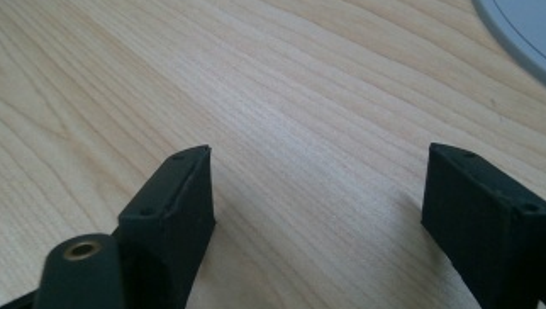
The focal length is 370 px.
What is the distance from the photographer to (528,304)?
6.7 centimetres

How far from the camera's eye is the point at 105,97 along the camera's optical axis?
5.29 inches

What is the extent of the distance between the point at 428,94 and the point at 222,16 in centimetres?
8.8

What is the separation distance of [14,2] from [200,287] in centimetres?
14.7

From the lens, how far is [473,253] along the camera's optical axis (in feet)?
0.238

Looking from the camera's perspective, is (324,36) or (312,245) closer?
(312,245)

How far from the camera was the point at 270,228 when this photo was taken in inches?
4.35

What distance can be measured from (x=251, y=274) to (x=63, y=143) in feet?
0.253

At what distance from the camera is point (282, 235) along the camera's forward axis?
0.359 feet

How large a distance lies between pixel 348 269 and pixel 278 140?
46 mm

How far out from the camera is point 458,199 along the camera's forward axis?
0.252 feet

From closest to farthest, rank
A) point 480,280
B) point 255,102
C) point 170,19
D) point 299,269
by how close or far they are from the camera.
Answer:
point 480,280 < point 299,269 < point 255,102 < point 170,19

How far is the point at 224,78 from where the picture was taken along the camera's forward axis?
0.137 metres

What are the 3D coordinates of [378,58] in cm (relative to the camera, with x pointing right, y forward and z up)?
(4.1, 14.0, 3.7)

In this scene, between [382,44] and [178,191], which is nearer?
[178,191]

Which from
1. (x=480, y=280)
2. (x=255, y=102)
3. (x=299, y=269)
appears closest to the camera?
(x=480, y=280)

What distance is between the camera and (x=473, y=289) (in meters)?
0.073

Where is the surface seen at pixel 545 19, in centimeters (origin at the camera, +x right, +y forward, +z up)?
(10.9, 14.0, 5.4)

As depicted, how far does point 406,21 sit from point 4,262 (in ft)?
0.534

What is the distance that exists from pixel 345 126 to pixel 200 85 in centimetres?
5.4

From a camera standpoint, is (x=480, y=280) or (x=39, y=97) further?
(x=39, y=97)

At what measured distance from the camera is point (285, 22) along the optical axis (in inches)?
5.92

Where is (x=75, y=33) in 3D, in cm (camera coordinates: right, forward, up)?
(-8.0, 15.0, 4.9)
